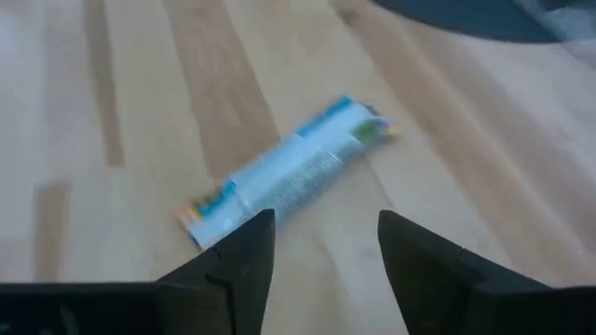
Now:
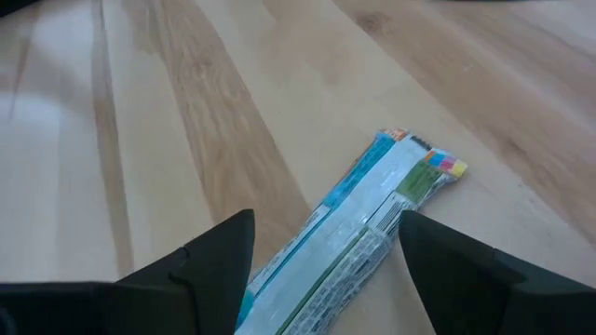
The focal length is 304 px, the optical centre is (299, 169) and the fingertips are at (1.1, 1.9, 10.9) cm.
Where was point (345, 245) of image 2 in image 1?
[309, 159]
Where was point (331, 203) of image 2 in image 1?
[301, 132]
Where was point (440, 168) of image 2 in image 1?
[382, 128]
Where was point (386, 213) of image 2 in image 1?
[341, 145]
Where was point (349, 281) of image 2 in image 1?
[310, 183]
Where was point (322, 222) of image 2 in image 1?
[295, 144]
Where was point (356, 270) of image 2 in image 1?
[315, 177]
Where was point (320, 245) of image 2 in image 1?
[292, 157]
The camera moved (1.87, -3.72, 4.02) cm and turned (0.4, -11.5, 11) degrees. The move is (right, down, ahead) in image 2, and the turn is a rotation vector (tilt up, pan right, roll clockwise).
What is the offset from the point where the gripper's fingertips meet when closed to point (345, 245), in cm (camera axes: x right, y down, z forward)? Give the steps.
Match in image 1: (309, 159)
Lens distortion: small
Without the rotation = (309, 159) rotated by (-0.4, 11.5, -11) degrees = (369, 153)
Parallax in y = 153 − 245 = -92 px
Pixels from centre = 153 − 169 = -16 px
Depth = (focal length × move down − pixels from centre × move ahead) / parallax = (304 × (-3.72) − (-16) × 4.02) / (-92) = (-1130.88 − (-64.32)) / (-92) = -1066.56 / (-92) = 11.6 cm
Right of the camera = (x − centre x) × depth / focal length = (345 − 299) × 11.6 / 304 = 1.8 cm
Down from the camera = (y − centre y) × depth / focal length = (245 − 169) × 11.6 / 304 = 2.9 cm
Offset = (right, down, depth) − fingertips = (1.8, 2.9, 11.6) − (1.1, 1.9, 10.9) = (0.7, 1.0, 0.7) cm
Between the fingers? maybe
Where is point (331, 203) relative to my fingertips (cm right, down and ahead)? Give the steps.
Match in image 1: (301, 132)
Lens distortion: small
Without the rotation = (301, 132) rotated by (-0.4, 11.5, -11) degrees = (355, 128)
Parallax in y = 128 − 203 = -75 px
Pixels from centre = 128 − 169 = -41 px
Depth = (focal length × move down − pixels from centre × move ahead) / parallax = (304 × (-3.72) − (-41) × 4.02) / (-75) = (-1130.88 − (-164.82)) / (-75) = -966.06 / (-75) = 12.9 cm
Right of the camera = (x − centre x) × depth / focal length = (331 − 299) × 12.9 / 304 = 1.4 cm
Down from the camera = (y − centre y) × depth / focal length = (203 − 169) × 12.9 / 304 = 1.4 cm
Offset = (right, down, depth) − fingertips = (1.4, 1.4, 12.9) − (1.1, 1.9, 10.9) = (0.3, -0.5, 2.0) cm
Between the fingers? no
